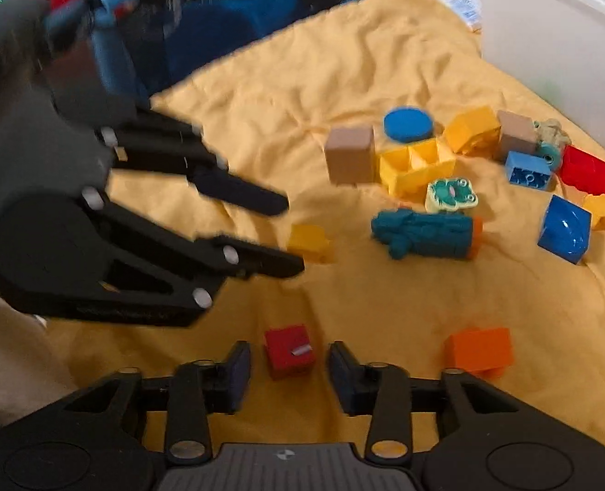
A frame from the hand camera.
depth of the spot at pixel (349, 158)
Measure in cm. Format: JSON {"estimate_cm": 21.1}
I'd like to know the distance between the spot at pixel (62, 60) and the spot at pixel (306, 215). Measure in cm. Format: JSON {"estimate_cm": 49.0}
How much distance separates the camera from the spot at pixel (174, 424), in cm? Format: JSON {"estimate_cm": 6.1}
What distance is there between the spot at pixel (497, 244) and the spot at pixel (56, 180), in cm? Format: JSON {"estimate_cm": 22.9}
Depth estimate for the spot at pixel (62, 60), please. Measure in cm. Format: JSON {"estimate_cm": 38.1}
